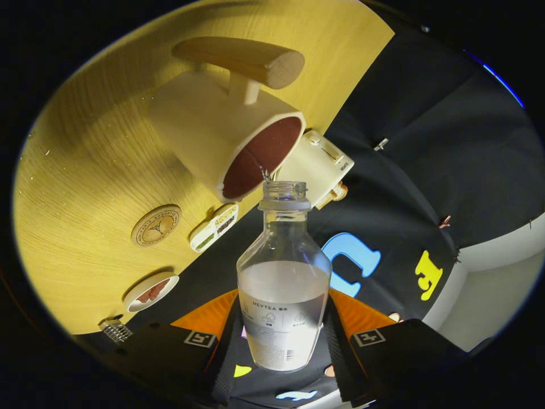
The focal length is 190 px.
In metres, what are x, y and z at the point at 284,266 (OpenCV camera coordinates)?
(0.006, 0.038, 0.094)

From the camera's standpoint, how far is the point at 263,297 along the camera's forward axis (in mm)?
91

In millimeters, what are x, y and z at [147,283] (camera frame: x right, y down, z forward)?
(-259, 177, 283)

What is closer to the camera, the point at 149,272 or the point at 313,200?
the point at 149,272

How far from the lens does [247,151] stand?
0.149 meters

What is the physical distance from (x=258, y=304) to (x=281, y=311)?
1.4 cm

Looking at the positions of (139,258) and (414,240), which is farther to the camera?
(414,240)

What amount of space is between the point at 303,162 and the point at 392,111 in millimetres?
792

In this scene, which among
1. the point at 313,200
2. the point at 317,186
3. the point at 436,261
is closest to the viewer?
the point at 317,186

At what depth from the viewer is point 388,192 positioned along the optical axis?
958 millimetres

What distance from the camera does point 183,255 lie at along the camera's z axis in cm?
37.8

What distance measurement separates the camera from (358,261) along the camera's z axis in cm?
75.7

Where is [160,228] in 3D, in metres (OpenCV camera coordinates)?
(-0.161, 0.036, 0.231)

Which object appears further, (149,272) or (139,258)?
(149,272)

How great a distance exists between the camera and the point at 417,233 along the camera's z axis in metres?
0.892

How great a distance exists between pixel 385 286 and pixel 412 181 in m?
0.802

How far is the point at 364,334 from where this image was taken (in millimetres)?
60

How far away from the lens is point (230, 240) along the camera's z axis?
699 millimetres

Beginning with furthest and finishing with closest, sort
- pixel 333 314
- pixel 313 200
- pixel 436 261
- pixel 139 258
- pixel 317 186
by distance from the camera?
pixel 436 261, pixel 313 200, pixel 317 186, pixel 139 258, pixel 333 314

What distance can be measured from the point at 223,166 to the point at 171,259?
0.348 metres

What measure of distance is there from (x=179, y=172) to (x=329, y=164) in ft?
1.143

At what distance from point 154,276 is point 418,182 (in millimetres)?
1426

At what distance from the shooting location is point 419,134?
0.734 meters
